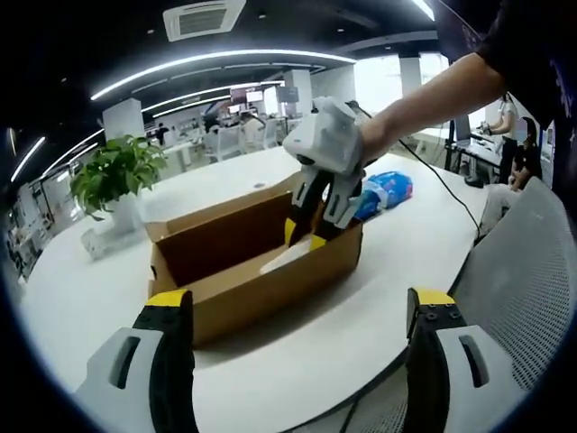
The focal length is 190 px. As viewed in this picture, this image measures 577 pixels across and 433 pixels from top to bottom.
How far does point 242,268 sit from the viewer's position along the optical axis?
0.314 metres

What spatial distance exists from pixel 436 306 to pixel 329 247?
6.24 inches

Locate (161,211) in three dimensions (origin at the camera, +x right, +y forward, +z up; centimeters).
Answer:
(-47.4, 55.5, -0.6)

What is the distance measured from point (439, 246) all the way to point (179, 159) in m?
3.439

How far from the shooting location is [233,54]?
320.7cm

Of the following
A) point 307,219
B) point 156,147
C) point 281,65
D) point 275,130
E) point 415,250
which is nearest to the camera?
point 307,219

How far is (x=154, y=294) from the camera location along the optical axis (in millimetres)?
166

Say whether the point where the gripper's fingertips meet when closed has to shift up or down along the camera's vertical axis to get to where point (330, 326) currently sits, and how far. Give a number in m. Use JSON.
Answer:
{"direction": "down", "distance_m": 0.098}

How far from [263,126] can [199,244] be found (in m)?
2.702

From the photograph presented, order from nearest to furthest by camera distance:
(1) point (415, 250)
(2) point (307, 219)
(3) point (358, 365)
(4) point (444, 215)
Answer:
(3) point (358, 365) → (2) point (307, 219) → (1) point (415, 250) → (4) point (444, 215)

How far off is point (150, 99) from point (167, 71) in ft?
5.668

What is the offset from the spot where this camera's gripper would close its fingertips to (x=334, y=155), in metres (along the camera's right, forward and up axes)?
(0.042, 0.065, 0.106)

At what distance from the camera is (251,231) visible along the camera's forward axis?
33.2cm

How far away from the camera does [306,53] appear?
3905 mm

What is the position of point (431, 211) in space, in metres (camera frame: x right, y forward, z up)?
(0.345, 0.400, -0.004)

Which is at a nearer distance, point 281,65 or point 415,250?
point 415,250

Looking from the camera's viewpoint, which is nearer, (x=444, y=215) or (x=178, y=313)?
(x=178, y=313)

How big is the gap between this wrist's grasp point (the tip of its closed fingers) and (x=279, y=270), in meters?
0.075

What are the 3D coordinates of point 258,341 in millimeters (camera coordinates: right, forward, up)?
(-48, 197, -166)

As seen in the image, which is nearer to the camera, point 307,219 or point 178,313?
point 178,313

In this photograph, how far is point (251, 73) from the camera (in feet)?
16.992

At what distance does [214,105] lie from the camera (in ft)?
18.013

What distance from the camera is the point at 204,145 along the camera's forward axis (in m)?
2.767

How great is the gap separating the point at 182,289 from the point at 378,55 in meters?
6.305

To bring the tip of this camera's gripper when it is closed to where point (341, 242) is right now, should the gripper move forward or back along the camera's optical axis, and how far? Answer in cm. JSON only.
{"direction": "forward", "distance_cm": 11.0}

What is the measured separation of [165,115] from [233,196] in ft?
22.161

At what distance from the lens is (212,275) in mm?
299
